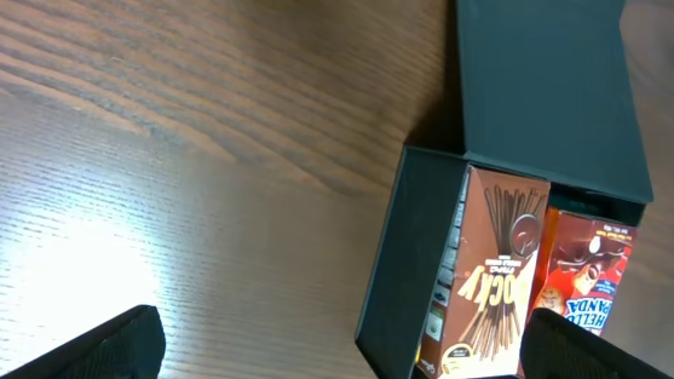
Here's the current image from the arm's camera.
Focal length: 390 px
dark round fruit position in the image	No dark round fruit visible.
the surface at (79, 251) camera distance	263 mm.
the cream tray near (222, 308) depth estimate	Cream tray not visible.
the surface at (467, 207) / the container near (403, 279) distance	78 mm.
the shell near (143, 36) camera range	Not in the image.
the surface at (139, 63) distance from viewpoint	252 mm.
